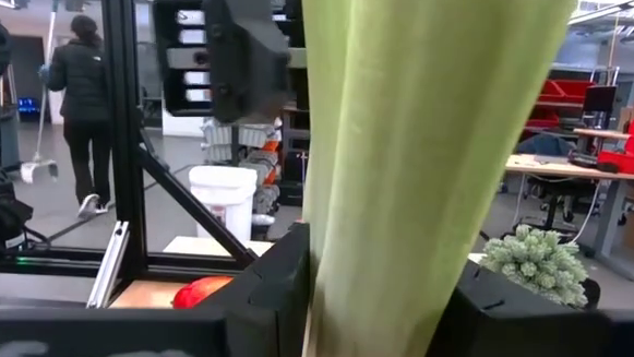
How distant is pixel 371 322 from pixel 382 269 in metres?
0.013

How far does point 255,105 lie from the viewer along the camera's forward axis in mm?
167

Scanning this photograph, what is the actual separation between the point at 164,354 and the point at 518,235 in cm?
60.7

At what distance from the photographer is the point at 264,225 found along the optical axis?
2.756 metres

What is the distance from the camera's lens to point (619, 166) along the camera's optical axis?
2301 mm

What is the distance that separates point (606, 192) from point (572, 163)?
43.0 centimetres

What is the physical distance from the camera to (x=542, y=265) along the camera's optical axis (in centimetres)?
49.5

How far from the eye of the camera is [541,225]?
2.944 metres

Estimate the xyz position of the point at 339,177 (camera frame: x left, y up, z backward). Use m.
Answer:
(-0.004, 0.000, -0.063)

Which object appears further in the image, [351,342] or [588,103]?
[588,103]

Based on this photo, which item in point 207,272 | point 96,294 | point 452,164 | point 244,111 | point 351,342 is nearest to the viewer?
point 452,164

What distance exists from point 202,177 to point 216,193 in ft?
0.508

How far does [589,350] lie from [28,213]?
79.9 centimetres

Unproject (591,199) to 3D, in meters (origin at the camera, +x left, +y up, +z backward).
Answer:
(-2.091, -0.157, -2.663)

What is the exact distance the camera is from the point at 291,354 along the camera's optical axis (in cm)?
7.2

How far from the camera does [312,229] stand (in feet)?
0.308

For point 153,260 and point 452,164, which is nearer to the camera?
point 452,164

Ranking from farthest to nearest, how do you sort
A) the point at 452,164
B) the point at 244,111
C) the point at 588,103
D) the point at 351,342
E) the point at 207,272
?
the point at 588,103 → the point at 207,272 → the point at 244,111 → the point at 351,342 → the point at 452,164

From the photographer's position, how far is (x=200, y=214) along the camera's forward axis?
0.575 m

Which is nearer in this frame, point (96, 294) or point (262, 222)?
point (96, 294)

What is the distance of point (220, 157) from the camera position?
261.3 centimetres

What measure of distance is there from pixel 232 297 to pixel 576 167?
2.926 metres

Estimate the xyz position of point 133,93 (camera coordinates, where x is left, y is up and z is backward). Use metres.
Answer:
(0.277, 0.129, -0.529)
